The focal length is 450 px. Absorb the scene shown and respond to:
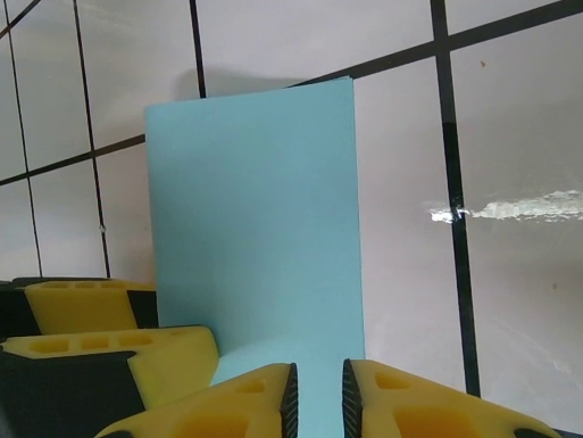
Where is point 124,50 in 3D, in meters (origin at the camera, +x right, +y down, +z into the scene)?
(-0.080, -0.080, 0.217)

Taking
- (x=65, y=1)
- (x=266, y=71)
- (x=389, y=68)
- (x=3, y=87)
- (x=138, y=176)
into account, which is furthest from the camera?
(x=3, y=87)

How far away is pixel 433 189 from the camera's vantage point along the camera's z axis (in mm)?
121

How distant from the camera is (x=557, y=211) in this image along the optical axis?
0.331 feet

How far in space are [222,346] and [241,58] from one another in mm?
108

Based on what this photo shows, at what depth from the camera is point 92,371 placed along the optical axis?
12.3 cm

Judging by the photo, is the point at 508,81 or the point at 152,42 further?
the point at 152,42

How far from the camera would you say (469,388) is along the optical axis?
0.120 metres

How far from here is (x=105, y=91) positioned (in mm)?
233

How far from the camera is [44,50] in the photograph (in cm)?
27.6

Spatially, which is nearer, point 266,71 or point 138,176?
point 266,71

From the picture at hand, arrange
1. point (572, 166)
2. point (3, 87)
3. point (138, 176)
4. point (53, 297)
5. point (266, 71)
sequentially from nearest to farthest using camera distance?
point (572, 166) < point (266, 71) < point (53, 297) < point (138, 176) < point (3, 87)

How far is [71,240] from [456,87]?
248 millimetres

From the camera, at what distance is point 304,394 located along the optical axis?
160 mm

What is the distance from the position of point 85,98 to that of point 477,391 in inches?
9.30

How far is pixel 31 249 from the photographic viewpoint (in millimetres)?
327

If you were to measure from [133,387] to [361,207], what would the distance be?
8.4cm

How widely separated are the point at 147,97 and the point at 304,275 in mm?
117

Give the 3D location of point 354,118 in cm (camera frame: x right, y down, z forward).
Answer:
(1.9, -3.0, 13.5)

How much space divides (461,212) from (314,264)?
0.053 m

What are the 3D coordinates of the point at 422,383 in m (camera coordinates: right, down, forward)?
(0.022, 0.028, 0.076)

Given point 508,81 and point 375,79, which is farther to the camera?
point 375,79

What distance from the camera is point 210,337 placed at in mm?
166
